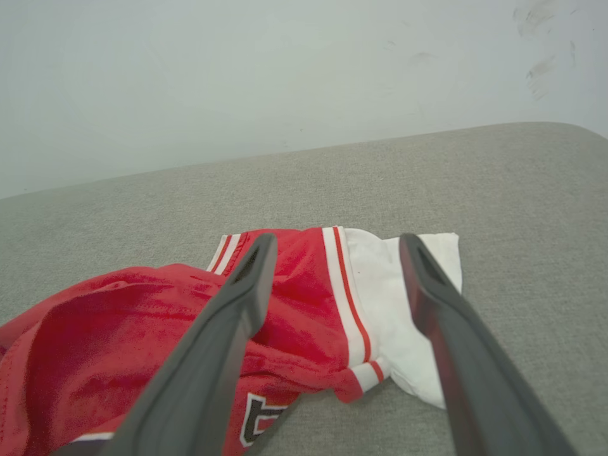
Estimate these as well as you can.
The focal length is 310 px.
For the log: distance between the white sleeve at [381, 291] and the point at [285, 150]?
approximately 47.3 centimetres
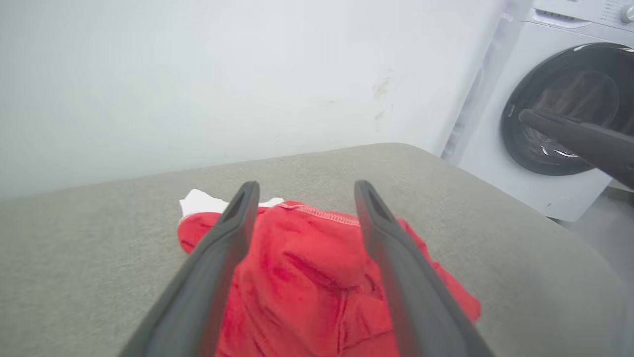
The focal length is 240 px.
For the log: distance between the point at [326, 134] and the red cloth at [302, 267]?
approximately 58.9 centimetres
